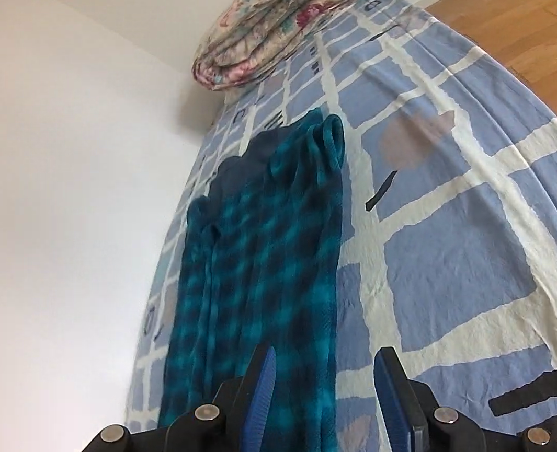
Q1. Estimate the distance that separates the bed seen at (500, 230) and point (140, 441). Report lengths in mm.
A1. ~252 mm.

Q2. Estimate the distance that separates point (190, 308) and point (99, 56). Report lengths in mm.
A2. ~1393 mm.

Q3. Estimate the distance that separates point (111, 224) and point (251, 88). Report lengths in mm.
A3. ~722 mm.

Q4. Estimate the distance that separates point (434, 300) and point (503, 379). Report lengths in mm.
A4. ~86 mm.

Q5. From where this photo was taken, how far away is the bed seen at (500, 230) in mm?
A5. ~201 mm.

Q6. Need to know the nearer one: point (434, 300) or point (140, 441).
A6. Point (140, 441).

